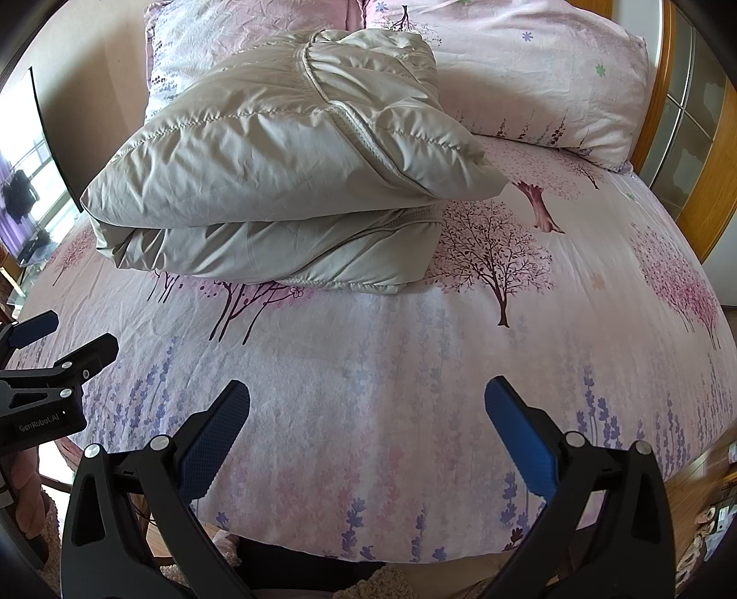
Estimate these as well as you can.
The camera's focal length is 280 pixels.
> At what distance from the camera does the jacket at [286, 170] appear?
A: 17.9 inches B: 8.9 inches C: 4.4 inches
C: 4.4 inches
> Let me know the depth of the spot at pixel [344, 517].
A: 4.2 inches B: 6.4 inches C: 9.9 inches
A: 4.2 inches
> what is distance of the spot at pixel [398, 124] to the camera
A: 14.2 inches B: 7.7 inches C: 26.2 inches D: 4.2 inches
D: 4.2 inches
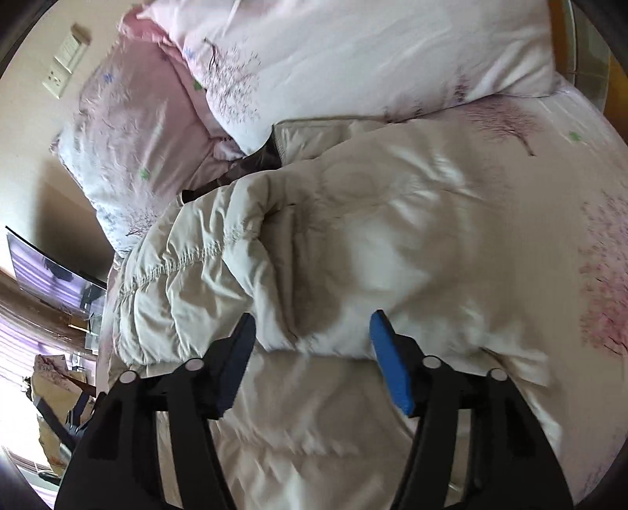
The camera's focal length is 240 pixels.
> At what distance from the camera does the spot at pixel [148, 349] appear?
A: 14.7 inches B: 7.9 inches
B: 7.9 inches
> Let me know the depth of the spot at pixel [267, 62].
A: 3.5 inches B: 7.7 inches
B: 7.7 inches
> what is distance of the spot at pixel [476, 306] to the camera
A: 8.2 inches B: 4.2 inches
B: 4.2 inches
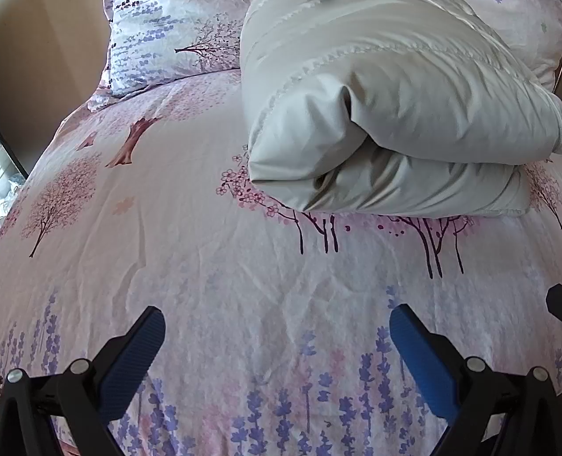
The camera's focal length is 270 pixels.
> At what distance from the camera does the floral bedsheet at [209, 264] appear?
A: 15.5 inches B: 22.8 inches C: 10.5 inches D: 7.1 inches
D: 7.1 inches
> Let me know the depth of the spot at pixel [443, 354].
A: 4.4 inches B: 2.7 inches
B: 2.7 inches
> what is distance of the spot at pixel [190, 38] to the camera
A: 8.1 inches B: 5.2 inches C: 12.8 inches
C: 12.8 inches
